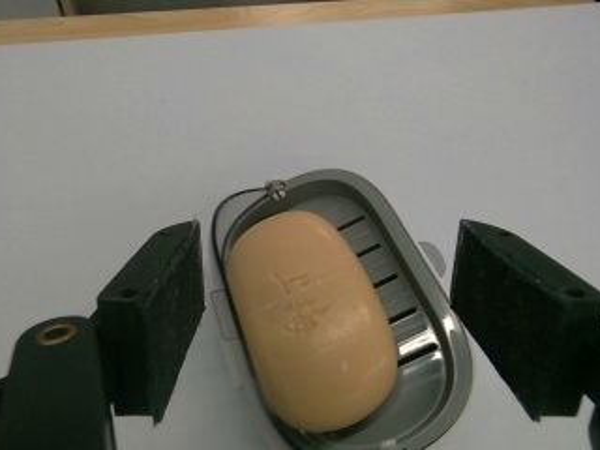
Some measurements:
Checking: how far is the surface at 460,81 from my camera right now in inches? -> 14.0
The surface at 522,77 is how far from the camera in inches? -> 14.8
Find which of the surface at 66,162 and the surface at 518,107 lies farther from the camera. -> surface at 518,107
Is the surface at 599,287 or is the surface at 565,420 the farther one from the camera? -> surface at 599,287
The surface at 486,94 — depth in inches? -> 13.8
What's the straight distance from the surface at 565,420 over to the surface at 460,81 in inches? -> 10.6
